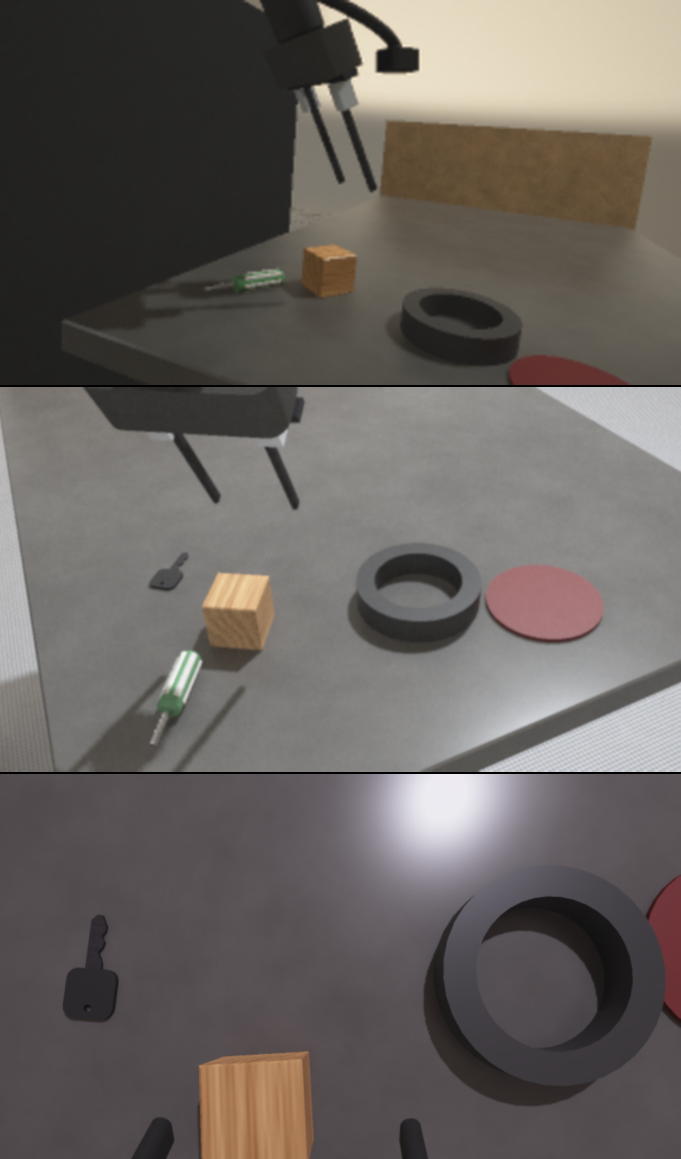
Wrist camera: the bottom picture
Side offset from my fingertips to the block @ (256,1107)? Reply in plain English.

My estimate is 2.2 centimetres left.

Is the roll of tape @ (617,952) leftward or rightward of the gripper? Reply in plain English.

Easy: right.

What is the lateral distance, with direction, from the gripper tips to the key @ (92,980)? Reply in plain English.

11.9 centimetres left, roughly.

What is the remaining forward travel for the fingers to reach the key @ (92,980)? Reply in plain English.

12.8 centimetres along the approach axis.

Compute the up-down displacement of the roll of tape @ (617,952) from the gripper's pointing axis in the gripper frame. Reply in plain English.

A correction of 0.2 centimetres up.

